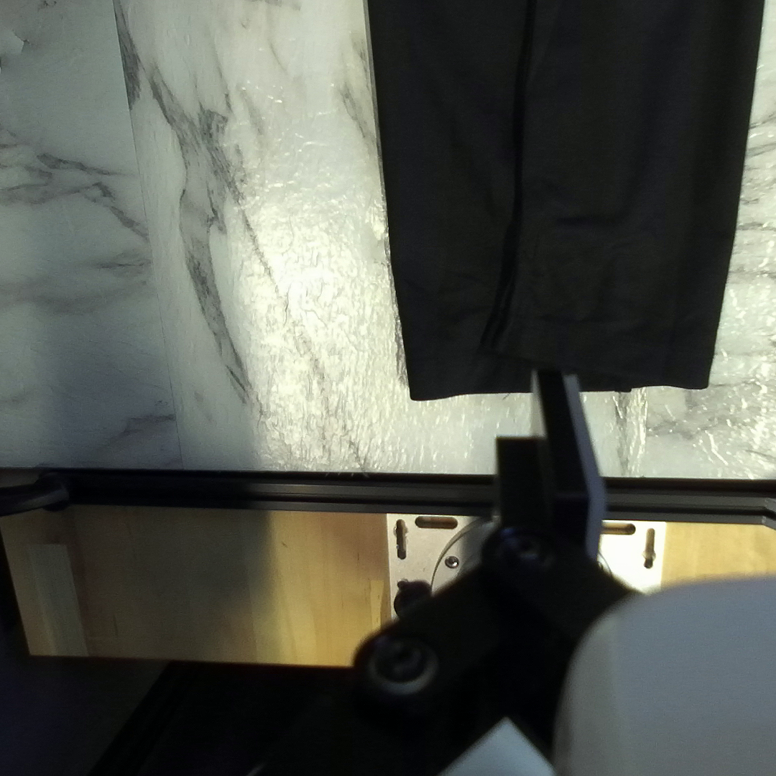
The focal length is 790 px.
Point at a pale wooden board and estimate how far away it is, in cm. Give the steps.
Location: (227, 585)
Endpoints: (13, 579), (386, 590)
Size in pixels = √((386 − 13)² + (590 − 579)²) = 373 px
Physical size ≈ 28.1 cm
Depth = focal length × physical size / size in pixels = 790 × 28.1 / 373 = 59.5 cm
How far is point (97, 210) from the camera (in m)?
0.480
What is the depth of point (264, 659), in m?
0.593
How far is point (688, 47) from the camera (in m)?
0.421
